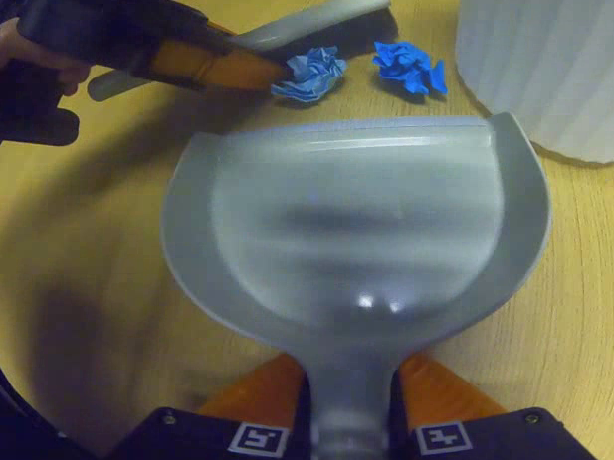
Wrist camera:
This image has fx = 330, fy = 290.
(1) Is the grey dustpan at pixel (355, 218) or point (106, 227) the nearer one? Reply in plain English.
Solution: I'd say the grey dustpan at pixel (355, 218).
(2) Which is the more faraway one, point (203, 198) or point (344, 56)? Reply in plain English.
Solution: That's point (344, 56).
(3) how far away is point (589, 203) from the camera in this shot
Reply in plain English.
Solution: Approximately 140 millimeters.
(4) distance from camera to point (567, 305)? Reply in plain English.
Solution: 125 millimeters or so.
